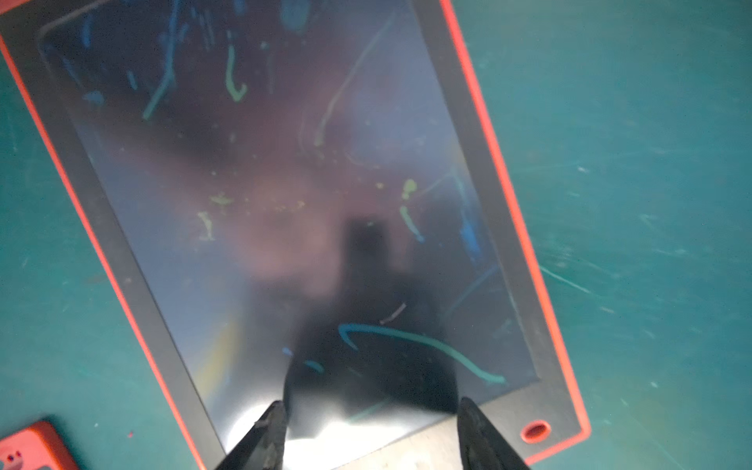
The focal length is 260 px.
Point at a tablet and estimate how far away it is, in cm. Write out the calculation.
Location: (272, 145)
Edge pixels: (113, 287), (501, 158)
Size in pixels = √((501 − 113)² + (287 − 158)²) = 409 px
Real size ≈ 15.1 cm
Distance = focal length × real size / size in pixels = 260 × 15.1 / 409 = 9.6 cm
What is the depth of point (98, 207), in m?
0.097
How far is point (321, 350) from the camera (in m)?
0.101
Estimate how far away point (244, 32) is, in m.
0.090
